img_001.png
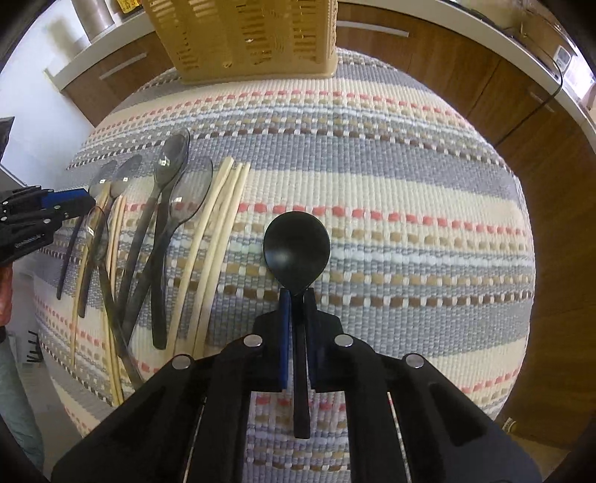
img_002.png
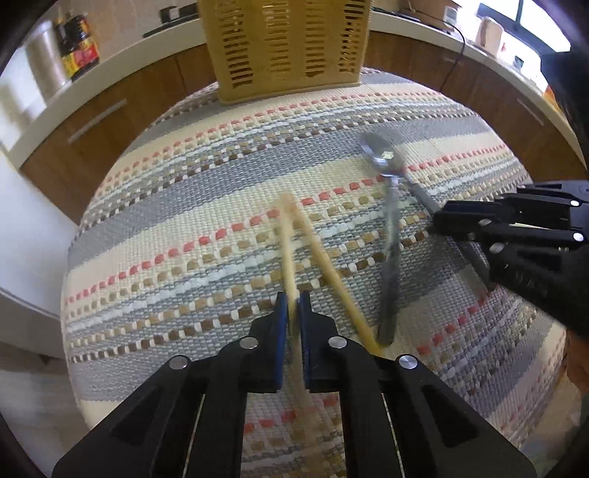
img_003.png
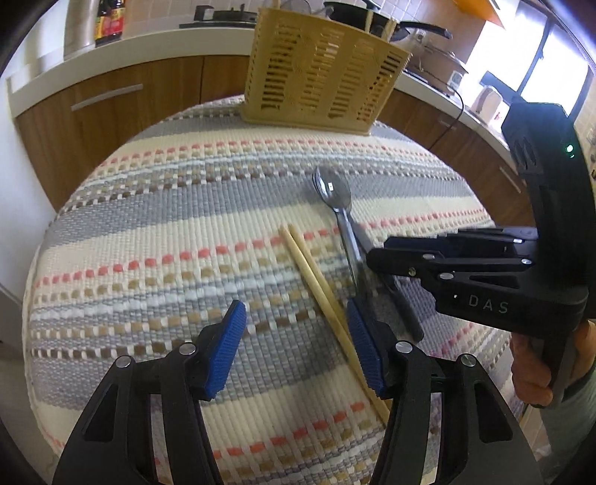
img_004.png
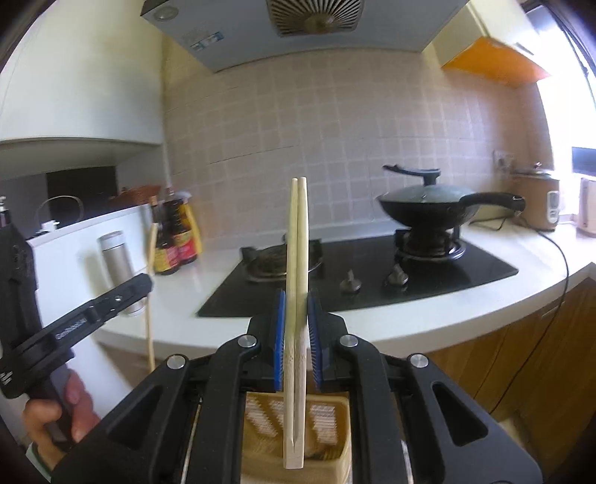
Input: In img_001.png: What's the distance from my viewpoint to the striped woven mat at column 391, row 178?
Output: 15.5 cm
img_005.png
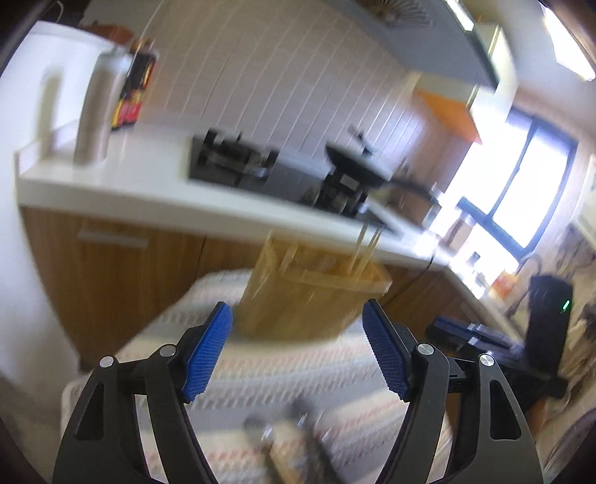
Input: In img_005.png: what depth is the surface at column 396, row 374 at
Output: 7.3 cm
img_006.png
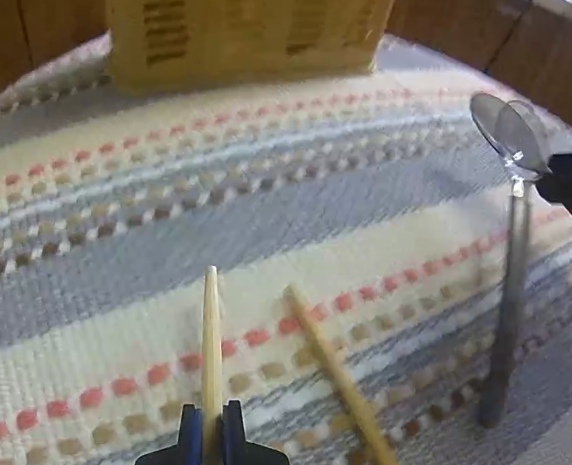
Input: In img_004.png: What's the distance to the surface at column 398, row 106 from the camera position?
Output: 70.9 cm
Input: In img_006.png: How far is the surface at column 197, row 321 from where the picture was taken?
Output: 15.4 cm
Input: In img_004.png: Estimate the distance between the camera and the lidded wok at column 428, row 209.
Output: 44.4 cm
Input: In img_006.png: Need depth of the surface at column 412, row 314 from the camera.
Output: 17.5 cm
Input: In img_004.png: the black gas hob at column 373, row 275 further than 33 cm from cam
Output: Yes
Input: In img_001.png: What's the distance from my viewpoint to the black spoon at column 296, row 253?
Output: 12.9 cm
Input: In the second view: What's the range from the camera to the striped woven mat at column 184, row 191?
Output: 16.8 cm
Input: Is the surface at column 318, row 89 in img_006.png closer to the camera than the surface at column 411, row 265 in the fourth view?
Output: Yes
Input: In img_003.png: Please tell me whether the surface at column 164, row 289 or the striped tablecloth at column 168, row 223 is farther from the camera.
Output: The striped tablecloth at column 168, row 223
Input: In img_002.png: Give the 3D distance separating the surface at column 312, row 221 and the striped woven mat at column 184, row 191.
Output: 10.8 cm
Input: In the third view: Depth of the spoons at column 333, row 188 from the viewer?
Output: 19.2 cm
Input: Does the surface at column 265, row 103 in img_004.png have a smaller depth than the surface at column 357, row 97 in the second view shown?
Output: No
